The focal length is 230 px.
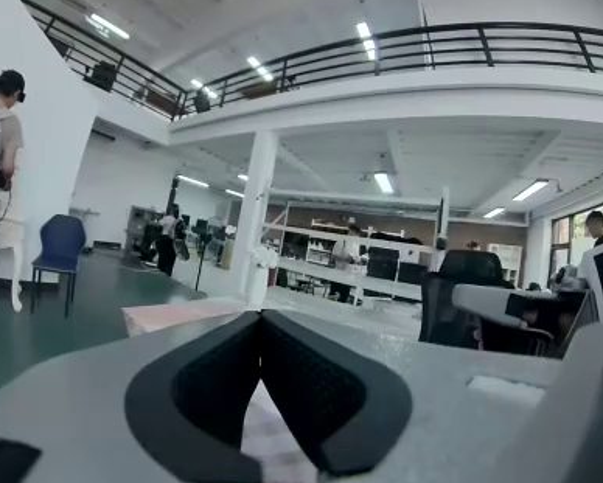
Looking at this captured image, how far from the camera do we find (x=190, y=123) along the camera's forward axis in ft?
11.354

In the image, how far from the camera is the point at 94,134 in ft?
10.813

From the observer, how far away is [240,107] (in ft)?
9.490

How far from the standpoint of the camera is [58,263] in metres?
1.424

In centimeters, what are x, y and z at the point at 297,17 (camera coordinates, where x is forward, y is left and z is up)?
(418.5, -13.0, 546.6)

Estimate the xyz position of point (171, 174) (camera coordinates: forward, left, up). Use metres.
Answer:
(5.277, 3.352, 1.656)

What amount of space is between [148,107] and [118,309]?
12.829 ft

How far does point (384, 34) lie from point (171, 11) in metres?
5.787

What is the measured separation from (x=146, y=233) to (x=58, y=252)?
3.291 m

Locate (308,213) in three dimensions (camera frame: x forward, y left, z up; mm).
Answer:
(8057, -251, 950)

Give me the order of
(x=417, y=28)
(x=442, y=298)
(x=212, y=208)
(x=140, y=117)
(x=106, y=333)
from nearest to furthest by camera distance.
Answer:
(x=442, y=298), (x=106, y=333), (x=417, y=28), (x=140, y=117), (x=212, y=208)

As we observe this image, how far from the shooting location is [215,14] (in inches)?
149.75

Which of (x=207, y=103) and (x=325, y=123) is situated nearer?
(x=325, y=123)

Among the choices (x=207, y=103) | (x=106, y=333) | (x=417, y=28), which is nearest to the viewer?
(x=106, y=333)

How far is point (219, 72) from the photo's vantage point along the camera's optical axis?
644.6 centimetres

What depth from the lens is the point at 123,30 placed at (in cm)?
377.1

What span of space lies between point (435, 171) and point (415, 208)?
1.922 metres

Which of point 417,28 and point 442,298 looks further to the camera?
point 417,28

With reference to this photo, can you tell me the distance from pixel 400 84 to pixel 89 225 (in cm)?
581.5

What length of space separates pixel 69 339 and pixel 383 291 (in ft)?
8.566

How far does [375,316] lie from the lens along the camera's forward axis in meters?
2.615

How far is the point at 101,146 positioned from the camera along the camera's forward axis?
11.595 feet
